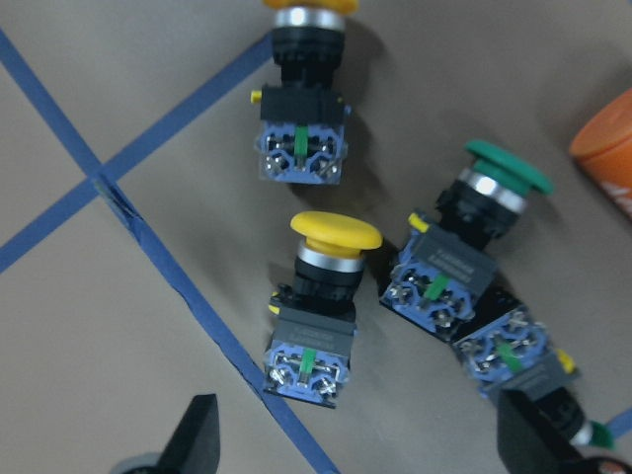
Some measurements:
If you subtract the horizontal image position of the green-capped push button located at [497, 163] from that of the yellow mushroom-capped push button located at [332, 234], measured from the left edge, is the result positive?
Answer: no
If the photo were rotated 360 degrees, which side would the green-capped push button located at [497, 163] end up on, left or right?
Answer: right
